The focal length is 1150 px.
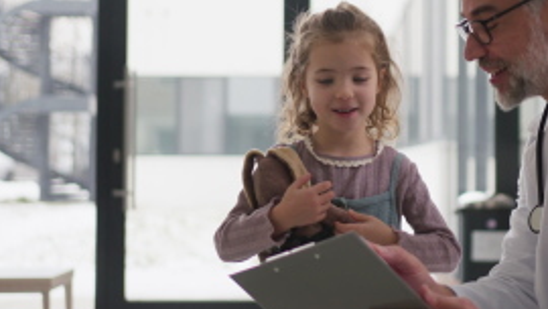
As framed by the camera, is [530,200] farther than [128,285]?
No

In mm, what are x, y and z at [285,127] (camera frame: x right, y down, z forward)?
(25, -59, 2488)

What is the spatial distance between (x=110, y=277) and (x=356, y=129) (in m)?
4.22

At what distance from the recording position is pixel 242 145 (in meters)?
6.47

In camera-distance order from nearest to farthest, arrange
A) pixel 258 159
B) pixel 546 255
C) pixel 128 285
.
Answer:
pixel 546 255 → pixel 258 159 → pixel 128 285

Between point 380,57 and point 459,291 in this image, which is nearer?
point 459,291

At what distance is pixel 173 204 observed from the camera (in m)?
6.40

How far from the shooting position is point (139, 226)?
641 centimetres

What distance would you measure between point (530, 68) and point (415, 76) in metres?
5.45

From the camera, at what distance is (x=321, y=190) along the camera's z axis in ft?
6.82

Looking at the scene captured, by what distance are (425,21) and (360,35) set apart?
4.92m

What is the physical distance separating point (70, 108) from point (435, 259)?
4481 millimetres

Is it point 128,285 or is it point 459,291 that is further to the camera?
point 128,285

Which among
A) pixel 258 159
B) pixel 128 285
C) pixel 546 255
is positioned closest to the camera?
pixel 546 255

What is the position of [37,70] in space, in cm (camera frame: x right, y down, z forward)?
(-130, -47, 649)

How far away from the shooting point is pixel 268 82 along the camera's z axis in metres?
6.47

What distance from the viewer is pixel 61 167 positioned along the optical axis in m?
6.48

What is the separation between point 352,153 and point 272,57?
4.11m

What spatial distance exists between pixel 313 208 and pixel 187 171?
173 inches

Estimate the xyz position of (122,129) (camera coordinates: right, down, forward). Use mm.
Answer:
(-824, -141, 6414)

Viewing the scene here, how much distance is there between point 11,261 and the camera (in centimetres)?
650

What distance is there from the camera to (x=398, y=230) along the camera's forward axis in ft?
7.45

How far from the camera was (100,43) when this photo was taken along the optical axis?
6.40 m
